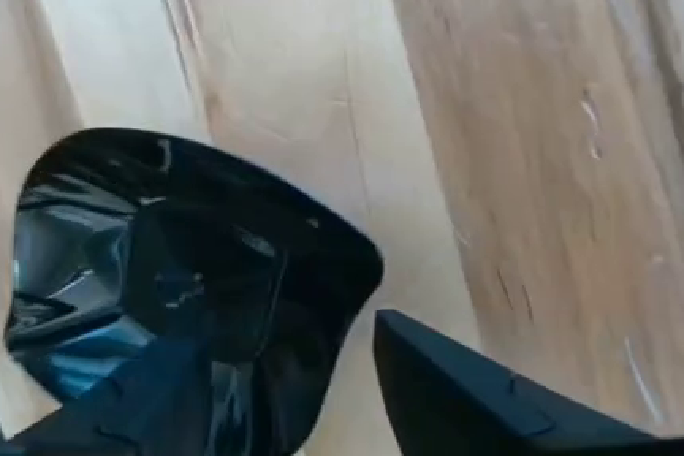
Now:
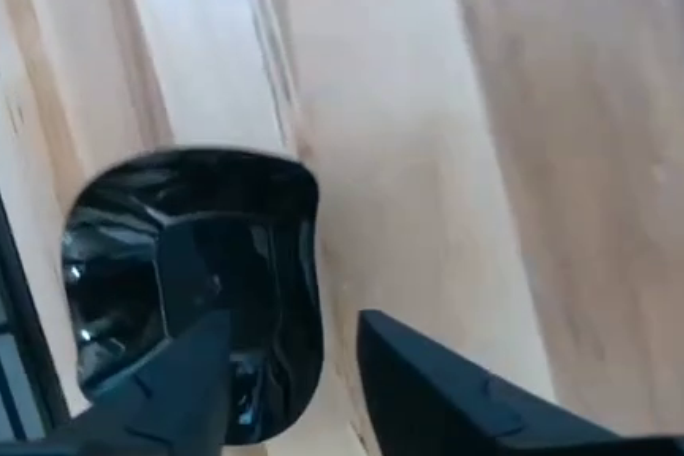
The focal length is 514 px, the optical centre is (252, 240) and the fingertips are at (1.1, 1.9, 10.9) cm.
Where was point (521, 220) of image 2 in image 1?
[446, 169]
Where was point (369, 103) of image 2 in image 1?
[279, 38]
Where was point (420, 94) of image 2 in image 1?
[333, 23]
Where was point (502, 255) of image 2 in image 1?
[427, 208]
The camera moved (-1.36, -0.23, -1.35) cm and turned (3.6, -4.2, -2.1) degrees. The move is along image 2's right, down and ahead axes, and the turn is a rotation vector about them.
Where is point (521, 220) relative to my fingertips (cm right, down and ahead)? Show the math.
Match in image 1: (446, 169)
Lens distortion: small
With the camera's turn undone = (446, 169) rotated by (-3.6, 4.2, 2.1) degrees = (491, 208)
Parallax in x = 491 - 521 = -30 px
Pixels from centre = 491 - 252 = 239 px
Depth = (focal length × move right - pixels from centre × move ahead) / parallax = (514 × (-1.36) - 239 × (-1.35)) / (-30) = (-699.04 - (-322.65)) / (-30) = -376.39 / (-30) = 12.5 cm
Right of the camera = (x - centre x) × depth / focal length = (521 - 252) × 12.5 / 514 = 6.5 cm
Down from the camera = (y - centre y) × depth / focal length = (220 - 240) × 12.5 / 514 = -0.5 cm
From the fingertips = (right, down, depth) - fingertips = (6.5, -0.5, 12.5) - (1.1, 1.9, 10.9) = (5.4, -2.4, 1.6) cm
Between the fingers? no
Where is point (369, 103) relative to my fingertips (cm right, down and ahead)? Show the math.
Match in image 1: (279, 38)
Lens distortion: small
With the camera's turn undone = (279, 38) rotated by (-3.6, 4.2, 2.1) degrees = (323, 75)
Parallax in x = 323 - 369 = -46 px
Pixels from centre = 323 - 252 = 71 px
Depth = (focal length × move right - pixels from centre × move ahead) / parallax = (514 × (-1.36) - 71 × (-1.35)) / (-46) = (-699.04 - (-95.85)) / (-46) = -603.19 / (-46) = 13.1 cm
Right of the camera = (x - centre x) × depth / focal length = (369 - 252) × 13.1 / 514 = 3.0 cm
Down from the camera = (y - centre y) × depth / focal length = (103 - 240) × 13.1 / 514 = -3.5 cm
From the fingertips = (right, down, depth) - fingertips = (3.0, -3.5, 13.1) - (1.1, 1.9, 10.9) = (1.9, -5.4, 2.2) cm
Between the fingers? no
